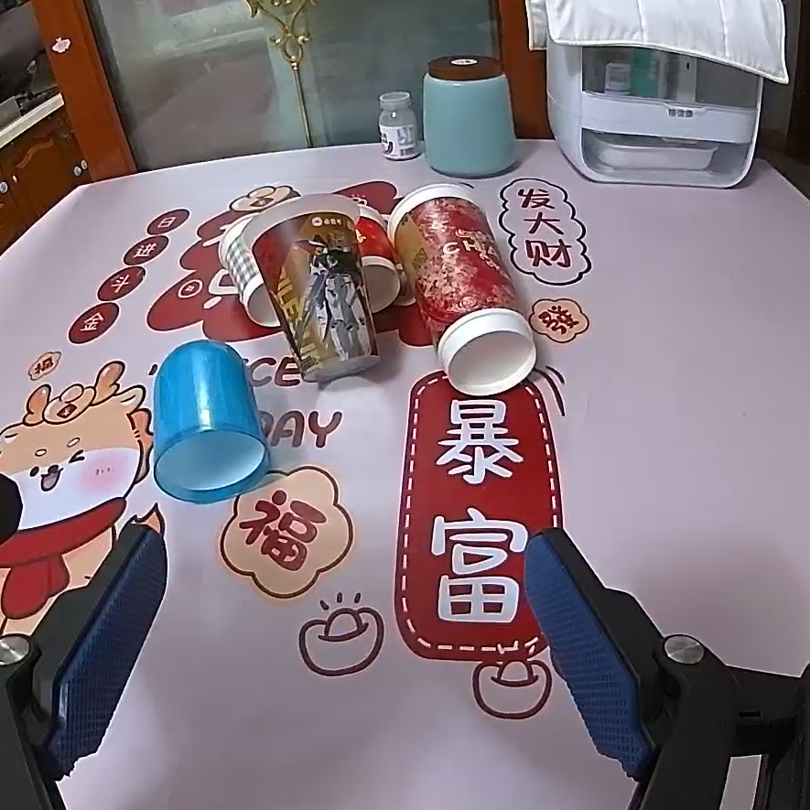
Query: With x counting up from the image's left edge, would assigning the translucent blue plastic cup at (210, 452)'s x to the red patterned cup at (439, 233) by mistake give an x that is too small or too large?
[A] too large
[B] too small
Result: B
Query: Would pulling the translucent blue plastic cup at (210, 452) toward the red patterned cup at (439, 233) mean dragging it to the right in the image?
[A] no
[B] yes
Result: B
